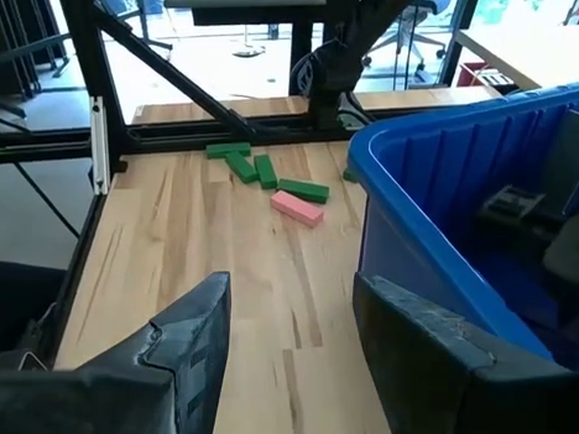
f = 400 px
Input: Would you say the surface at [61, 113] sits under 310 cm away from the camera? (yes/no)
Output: yes
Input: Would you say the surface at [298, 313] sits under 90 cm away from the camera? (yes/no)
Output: yes
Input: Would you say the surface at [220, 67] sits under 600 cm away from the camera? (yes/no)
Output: yes
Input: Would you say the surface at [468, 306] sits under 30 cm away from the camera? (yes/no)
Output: yes
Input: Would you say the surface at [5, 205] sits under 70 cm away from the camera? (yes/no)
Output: no
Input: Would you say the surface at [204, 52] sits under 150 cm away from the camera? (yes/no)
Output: no
